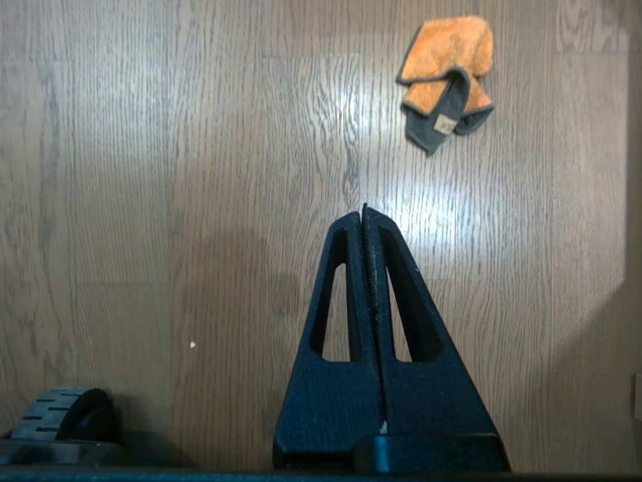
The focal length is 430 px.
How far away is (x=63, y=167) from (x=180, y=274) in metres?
0.22

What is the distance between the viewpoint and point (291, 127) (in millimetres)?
571

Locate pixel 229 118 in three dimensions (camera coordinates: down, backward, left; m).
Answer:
(-0.164, -0.573, 0.123)

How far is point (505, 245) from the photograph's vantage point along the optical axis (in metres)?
0.57

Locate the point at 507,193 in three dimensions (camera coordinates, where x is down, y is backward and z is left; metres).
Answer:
(-0.064, -0.567, -0.248)

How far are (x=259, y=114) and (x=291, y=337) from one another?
300mm

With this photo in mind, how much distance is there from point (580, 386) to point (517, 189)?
27.9 centimetres

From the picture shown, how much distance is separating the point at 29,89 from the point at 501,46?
643mm

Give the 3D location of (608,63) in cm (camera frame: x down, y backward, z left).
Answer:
(-24.0, -56.9, -38.9)

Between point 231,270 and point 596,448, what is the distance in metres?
0.55

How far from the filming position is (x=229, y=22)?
57.3 cm

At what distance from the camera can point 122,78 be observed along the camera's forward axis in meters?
0.58

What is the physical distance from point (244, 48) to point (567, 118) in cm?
44.4

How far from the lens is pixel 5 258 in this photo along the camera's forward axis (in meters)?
0.59

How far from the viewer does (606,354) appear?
56.3 centimetres

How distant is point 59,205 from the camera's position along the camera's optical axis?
0.58 m

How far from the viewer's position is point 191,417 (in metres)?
0.58

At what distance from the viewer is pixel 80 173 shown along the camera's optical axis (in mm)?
580
